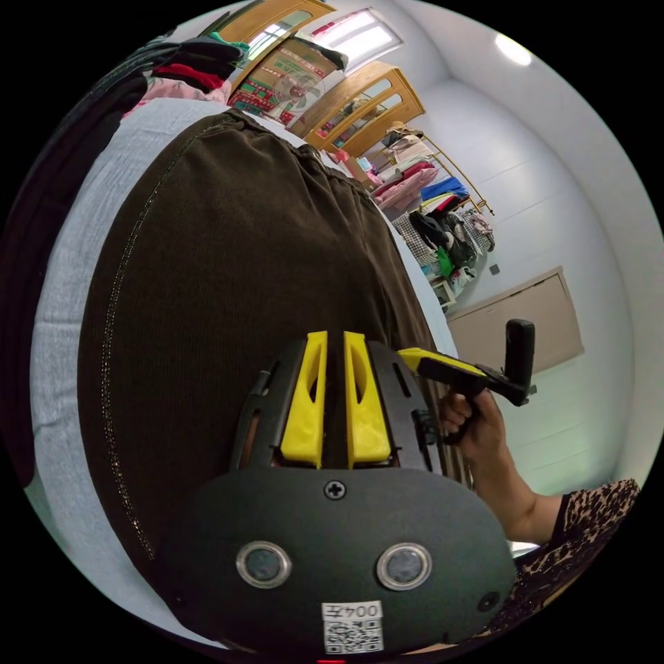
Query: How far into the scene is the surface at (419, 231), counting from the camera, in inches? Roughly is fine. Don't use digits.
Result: Fifty inches
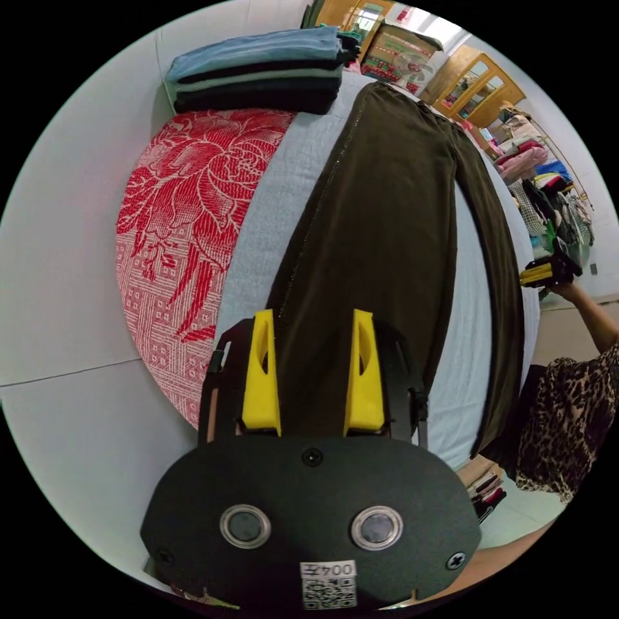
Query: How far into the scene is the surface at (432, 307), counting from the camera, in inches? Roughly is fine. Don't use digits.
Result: Nine inches
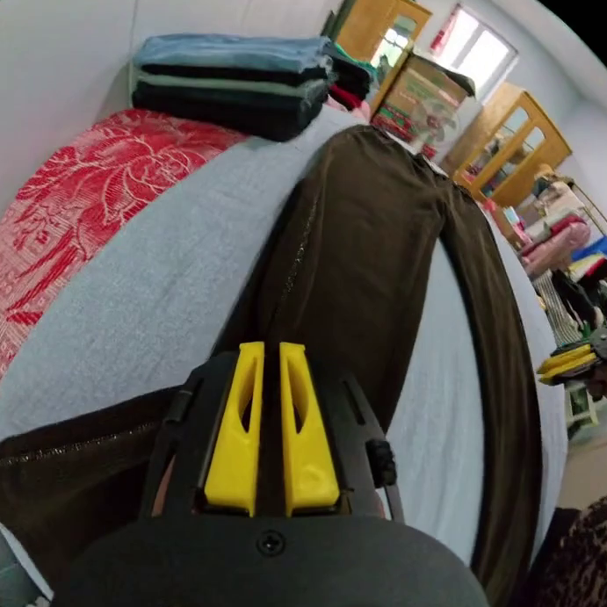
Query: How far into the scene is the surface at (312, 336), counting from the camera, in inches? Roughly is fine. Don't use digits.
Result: Eight inches
